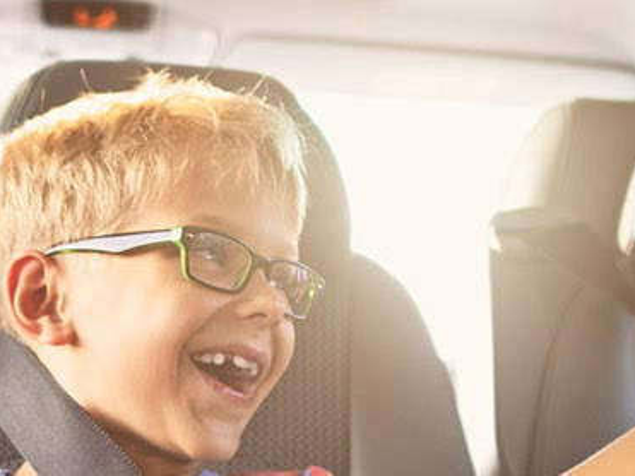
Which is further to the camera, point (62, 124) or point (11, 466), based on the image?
point (11, 466)

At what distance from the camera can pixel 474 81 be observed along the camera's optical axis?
2.50 metres

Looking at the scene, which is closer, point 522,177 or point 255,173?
point 255,173

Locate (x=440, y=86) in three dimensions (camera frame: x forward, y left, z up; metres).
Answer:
(2.43, -0.18, 0.22)

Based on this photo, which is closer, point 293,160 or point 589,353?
point 293,160

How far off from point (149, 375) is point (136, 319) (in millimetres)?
35

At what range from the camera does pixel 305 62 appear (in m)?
2.47

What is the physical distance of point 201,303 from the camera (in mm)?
867

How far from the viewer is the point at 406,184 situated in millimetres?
1823

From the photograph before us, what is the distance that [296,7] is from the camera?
239 centimetres

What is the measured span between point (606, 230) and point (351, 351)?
1.73 feet

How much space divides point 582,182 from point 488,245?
20 cm

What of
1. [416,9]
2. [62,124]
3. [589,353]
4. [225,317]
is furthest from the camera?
[416,9]

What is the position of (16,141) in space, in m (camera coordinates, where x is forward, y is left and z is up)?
(1.11, 0.21, 0.07)

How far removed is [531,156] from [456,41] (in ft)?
1.78

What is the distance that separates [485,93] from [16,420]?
5.72 ft

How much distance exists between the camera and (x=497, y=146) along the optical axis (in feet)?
7.46

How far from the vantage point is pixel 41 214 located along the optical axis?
0.94 metres

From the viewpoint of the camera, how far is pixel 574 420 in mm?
1715

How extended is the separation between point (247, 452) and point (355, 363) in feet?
0.42

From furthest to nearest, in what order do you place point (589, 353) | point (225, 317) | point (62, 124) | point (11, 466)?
point (589, 353) > point (11, 466) > point (62, 124) > point (225, 317)

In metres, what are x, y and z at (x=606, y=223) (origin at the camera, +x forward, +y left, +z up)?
(1.87, -0.32, 0.02)

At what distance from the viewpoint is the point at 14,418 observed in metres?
0.85
